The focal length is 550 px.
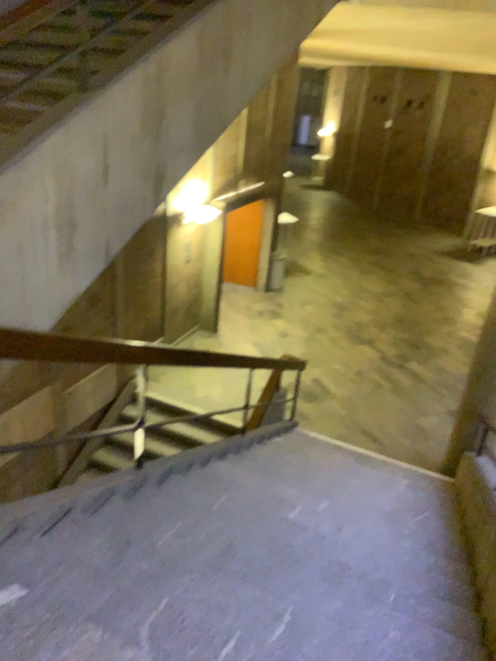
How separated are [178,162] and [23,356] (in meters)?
1.60

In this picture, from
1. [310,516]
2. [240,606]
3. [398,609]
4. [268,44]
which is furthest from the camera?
[268,44]

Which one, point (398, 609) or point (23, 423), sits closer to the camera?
point (23, 423)

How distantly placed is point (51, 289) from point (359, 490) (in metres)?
3.08

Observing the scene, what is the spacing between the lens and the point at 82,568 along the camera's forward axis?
217 cm

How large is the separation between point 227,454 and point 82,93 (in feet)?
9.62

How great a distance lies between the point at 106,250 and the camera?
279cm

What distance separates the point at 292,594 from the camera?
7.85ft

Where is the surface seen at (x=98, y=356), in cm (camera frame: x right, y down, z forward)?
(-68, 15, 252)

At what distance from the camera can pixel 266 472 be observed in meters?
4.26

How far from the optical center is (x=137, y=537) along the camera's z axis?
8.42 ft

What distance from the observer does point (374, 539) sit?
3.41 meters

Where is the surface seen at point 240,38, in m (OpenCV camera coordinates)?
(-0.04, -1.80, 3.51)

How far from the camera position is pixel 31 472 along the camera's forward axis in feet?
7.95

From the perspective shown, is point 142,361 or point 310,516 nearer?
point 142,361

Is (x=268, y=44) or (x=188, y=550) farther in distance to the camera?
(x=268, y=44)

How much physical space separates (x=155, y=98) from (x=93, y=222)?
760 millimetres

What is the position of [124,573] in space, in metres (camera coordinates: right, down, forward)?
(-0.49, 1.00, 2.21)

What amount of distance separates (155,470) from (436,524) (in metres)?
2.18

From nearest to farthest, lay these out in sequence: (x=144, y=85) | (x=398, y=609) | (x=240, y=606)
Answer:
1. (x=240, y=606)
2. (x=398, y=609)
3. (x=144, y=85)

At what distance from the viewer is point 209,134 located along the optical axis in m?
3.50

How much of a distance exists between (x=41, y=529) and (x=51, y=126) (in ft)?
5.50

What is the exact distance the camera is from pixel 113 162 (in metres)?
2.65
